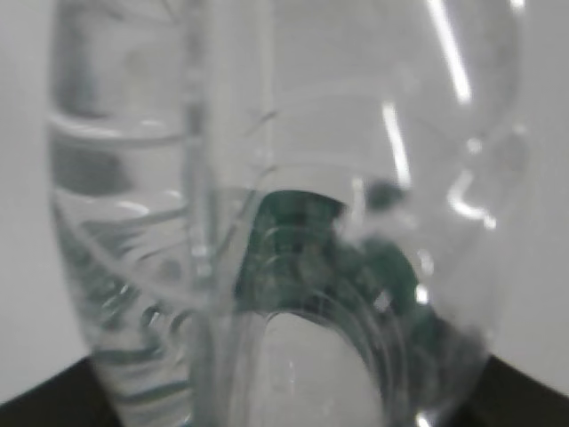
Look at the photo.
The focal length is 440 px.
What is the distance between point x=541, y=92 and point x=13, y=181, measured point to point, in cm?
The distance is about 35.4 cm.
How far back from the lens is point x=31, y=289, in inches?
I'd say 12.5 in.
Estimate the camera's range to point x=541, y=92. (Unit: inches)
About 11.4 in.
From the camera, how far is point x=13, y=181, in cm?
Depth: 29.3 cm.
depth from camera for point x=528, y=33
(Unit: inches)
11.7 in, roughly.
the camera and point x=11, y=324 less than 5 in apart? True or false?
false
